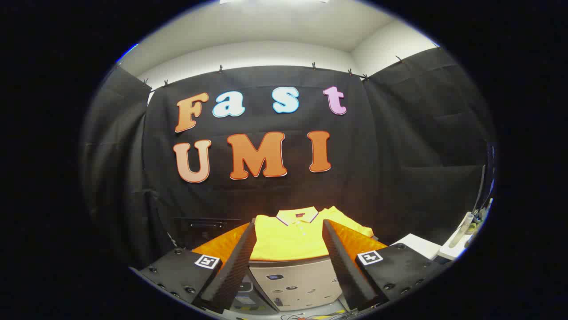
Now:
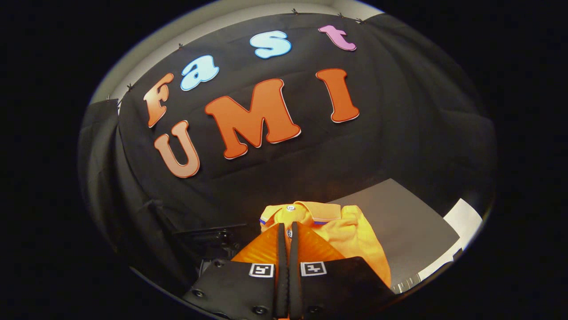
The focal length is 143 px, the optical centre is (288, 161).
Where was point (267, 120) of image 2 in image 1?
[267, 160]
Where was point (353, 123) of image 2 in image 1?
[325, 173]
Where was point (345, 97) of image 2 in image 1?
[323, 154]
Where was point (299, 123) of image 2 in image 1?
[287, 167]
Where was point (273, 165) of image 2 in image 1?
[261, 191]
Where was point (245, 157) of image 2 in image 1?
[244, 180]
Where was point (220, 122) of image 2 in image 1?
[235, 152]
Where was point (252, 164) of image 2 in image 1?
[247, 187]
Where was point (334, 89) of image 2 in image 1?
[317, 147]
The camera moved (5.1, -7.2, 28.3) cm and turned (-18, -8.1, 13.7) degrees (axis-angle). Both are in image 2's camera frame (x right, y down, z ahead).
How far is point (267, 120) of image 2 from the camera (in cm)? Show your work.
Same point in image 1: (267, 160)
Lens distortion: too large to triangulate
Depth ≈ 61.2 cm
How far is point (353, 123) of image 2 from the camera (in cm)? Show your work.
Same point in image 1: (325, 173)
Lens distortion: too large to triangulate
Depth ≈ 63.5 cm
